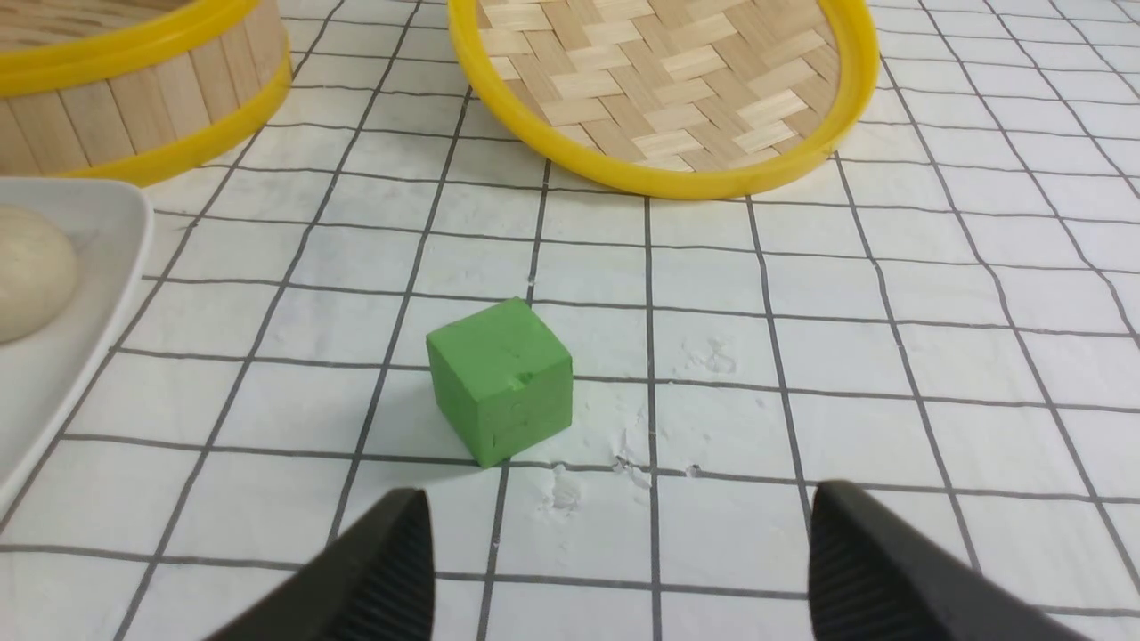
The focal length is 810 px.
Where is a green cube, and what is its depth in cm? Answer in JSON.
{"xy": [500, 380], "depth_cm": 24.2}
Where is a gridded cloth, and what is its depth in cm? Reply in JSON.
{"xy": [891, 312], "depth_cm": 32.5}
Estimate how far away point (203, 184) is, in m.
0.370
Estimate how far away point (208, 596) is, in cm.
22.6
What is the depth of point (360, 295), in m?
0.321
